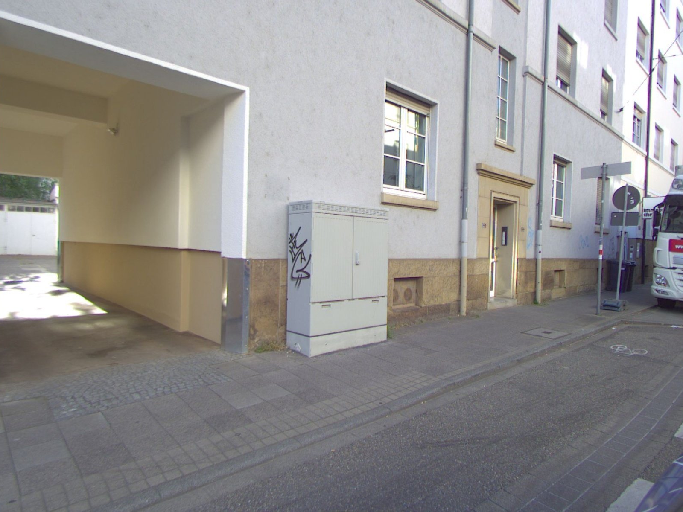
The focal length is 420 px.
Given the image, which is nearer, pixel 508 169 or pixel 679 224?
pixel 508 169

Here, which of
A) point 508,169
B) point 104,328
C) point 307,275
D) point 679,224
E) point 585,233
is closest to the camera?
point 307,275

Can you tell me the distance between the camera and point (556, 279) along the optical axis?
1167cm

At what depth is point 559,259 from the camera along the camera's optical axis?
11621 millimetres

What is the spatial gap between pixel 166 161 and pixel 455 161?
16.9ft

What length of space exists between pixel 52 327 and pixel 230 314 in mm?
3120

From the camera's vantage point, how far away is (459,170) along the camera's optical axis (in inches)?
322

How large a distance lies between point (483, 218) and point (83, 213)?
374 inches

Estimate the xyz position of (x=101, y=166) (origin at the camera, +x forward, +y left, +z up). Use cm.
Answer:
(939, 528, 191)

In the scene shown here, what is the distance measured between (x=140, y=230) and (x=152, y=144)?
149 cm

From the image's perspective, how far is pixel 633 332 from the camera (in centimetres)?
750

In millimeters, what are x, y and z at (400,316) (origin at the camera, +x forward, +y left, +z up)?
(7054, -980, -971)

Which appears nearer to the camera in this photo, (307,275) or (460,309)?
(307,275)

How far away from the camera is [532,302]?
10296 mm

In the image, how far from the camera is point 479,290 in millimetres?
8800

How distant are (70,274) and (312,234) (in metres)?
10.1

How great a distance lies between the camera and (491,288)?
401 inches

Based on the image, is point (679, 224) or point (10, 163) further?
point (10, 163)

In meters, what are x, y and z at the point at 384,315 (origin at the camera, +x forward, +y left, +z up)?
(6.81, -0.70, -0.92)

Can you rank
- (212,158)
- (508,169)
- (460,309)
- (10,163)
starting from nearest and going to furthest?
(212,158), (460,309), (508,169), (10,163)

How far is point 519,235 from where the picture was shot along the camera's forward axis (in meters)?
9.96

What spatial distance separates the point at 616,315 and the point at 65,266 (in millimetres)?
14526

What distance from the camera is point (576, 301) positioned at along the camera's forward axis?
35.3 feet
